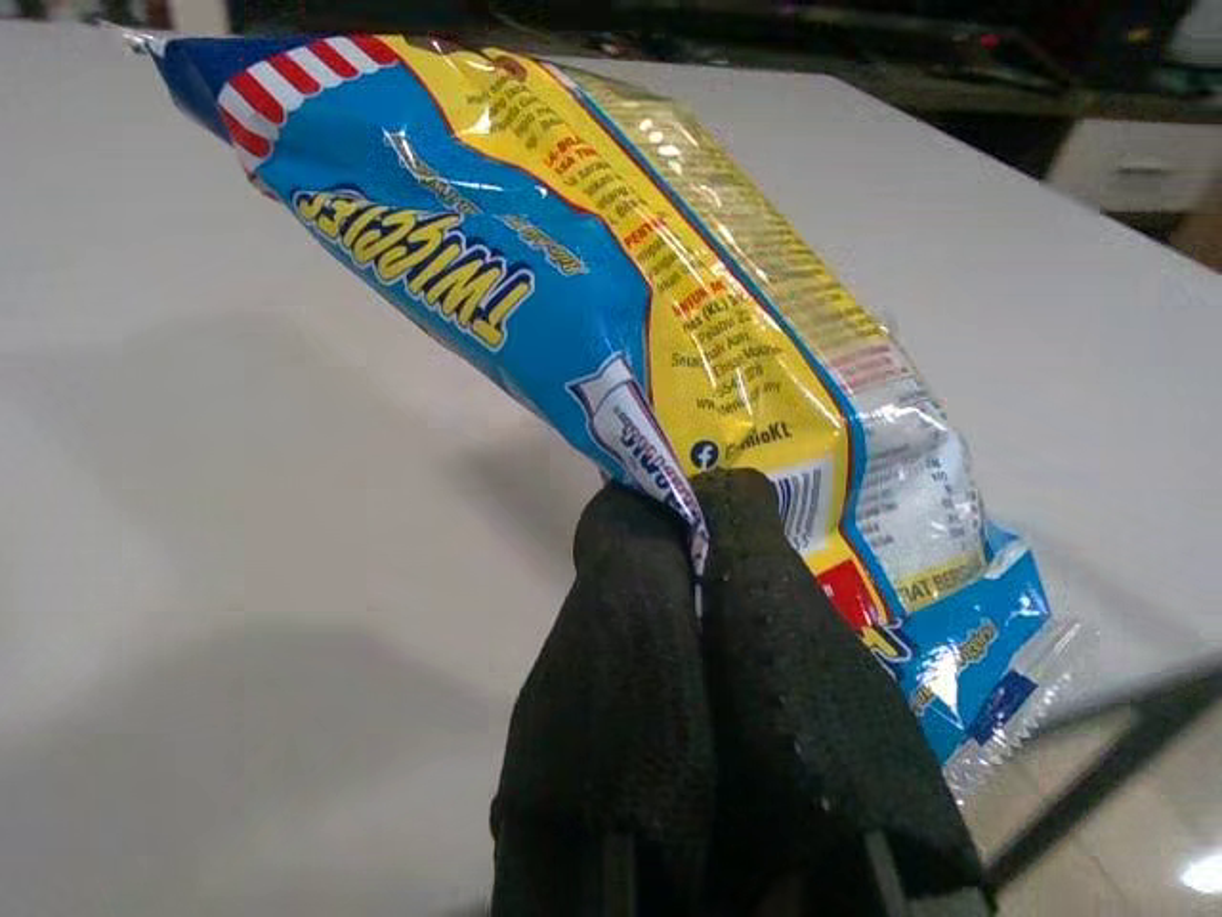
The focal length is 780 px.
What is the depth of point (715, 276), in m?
0.12
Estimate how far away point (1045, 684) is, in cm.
12.3
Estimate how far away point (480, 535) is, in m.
0.23
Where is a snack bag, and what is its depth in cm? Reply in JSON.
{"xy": [541, 211], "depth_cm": 10.5}
